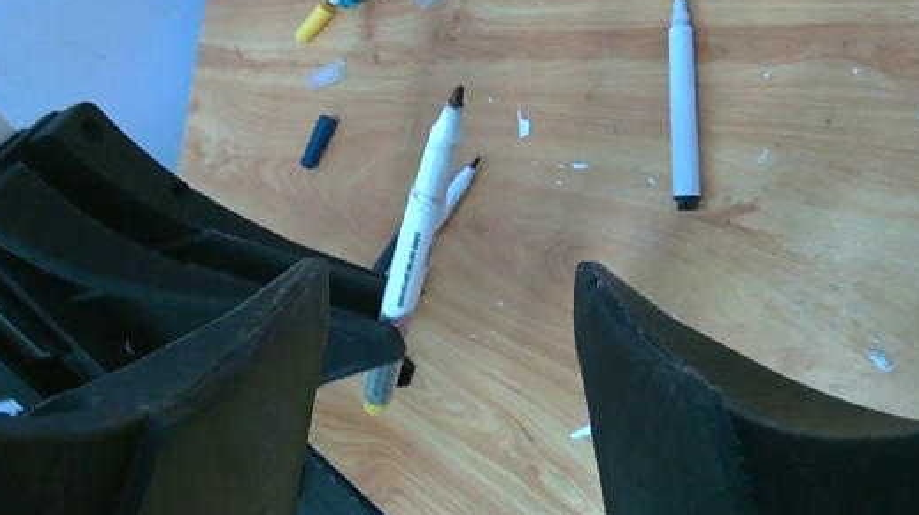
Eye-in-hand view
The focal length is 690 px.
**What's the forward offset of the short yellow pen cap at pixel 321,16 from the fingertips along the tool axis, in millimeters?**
324 millimeters

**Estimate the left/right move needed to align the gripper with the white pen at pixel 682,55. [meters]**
0.093 meters right

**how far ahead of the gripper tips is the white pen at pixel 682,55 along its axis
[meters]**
0.126 meters

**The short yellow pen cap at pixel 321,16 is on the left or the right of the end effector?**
Left

